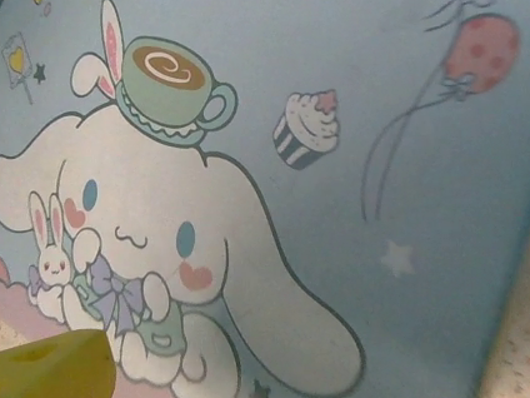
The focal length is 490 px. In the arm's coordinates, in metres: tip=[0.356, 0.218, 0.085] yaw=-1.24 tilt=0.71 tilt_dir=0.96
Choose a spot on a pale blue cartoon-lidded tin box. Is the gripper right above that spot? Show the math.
Pale blue cartoon-lidded tin box: at (264, 98)
Going straight down, the gripper lands at: (330, 353)
Offset right in the image ≈ -0.012 m
Offset up in the image ≈ 0.051 m
Image right, in the arm's axes = (cos(yaw), sin(yaw)) = (cos(-1.24), sin(-1.24)) = (0.325, -0.946)
Image up, in the arm's axes = (-sin(yaw), cos(yaw)) = (0.946, 0.325)
Move = offset right × image right + offset up × image up = -0.012 × (0.325, -0.946) + 0.051 × (0.946, 0.325) = (0.044, 0.028) m
New position = tip + move = (0.356, 0.218) + (0.044, 0.028) = (0.400, 0.246) m
Distance to move = √(0.044² + 0.028²) = 0.052 m
Lined up (within 0.02 m)? 0.052 ≥ 0.02, so no
